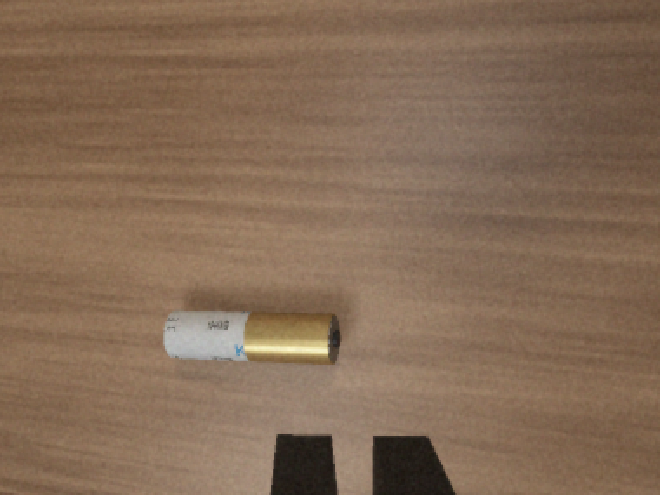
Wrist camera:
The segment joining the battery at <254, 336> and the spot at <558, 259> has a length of eight centimetres.
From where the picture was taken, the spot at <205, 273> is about twenty centimetres away.
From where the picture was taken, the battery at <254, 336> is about eighteen centimetres away.
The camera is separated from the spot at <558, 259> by seventeen centimetres.
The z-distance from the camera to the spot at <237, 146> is nineteen centimetres.
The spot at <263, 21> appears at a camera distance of eighteen centimetres.
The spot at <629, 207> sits seventeen centimetres from the camera.
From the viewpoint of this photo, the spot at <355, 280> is nineteen centimetres away.
